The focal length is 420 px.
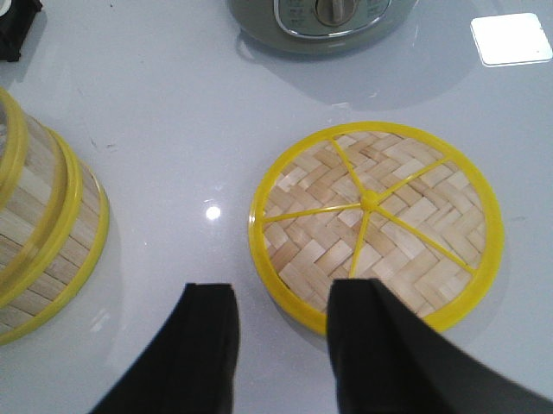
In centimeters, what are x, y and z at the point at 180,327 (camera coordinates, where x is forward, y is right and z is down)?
(8.8, -1.9, 2.7)

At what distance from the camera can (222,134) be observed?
0.479m

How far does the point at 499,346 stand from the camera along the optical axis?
13.22 inches

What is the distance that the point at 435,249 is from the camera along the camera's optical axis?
1.144 ft

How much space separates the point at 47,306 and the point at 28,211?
0.319 feet

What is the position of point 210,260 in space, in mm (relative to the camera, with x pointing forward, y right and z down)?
(404, -60, 60)

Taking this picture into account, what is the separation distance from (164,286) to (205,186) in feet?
0.364

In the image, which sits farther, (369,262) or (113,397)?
(369,262)

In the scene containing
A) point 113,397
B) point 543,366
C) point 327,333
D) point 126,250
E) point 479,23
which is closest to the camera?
point 113,397

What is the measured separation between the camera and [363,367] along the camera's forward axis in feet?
0.270

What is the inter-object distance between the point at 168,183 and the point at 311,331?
0.705ft

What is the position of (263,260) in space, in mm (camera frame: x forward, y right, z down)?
(375, -9, 56)

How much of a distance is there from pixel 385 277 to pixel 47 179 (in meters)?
0.288

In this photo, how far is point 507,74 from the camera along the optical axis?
1.542 feet

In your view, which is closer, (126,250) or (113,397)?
(113,397)

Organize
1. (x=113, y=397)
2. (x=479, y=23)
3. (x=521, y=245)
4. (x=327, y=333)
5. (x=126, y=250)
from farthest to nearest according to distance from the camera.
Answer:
(x=479, y=23) > (x=126, y=250) > (x=521, y=245) > (x=327, y=333) > (x=113, y=397)

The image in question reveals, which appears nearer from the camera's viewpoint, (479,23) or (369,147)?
(369,147)

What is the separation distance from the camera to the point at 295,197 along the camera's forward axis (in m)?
0.392

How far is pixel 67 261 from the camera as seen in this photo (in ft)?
1.247

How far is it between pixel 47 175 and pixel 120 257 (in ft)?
0.344

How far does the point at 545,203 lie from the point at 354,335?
378 millimetres

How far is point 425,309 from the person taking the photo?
33.3cm

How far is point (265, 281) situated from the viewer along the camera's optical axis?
0.368 metres
